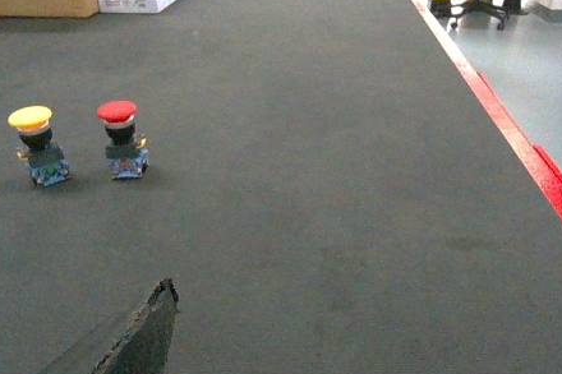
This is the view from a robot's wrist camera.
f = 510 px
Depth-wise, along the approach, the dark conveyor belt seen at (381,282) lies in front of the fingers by 24cm.
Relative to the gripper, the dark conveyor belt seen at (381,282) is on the right.
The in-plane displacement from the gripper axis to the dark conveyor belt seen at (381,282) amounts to 3cm right and 21cm down.
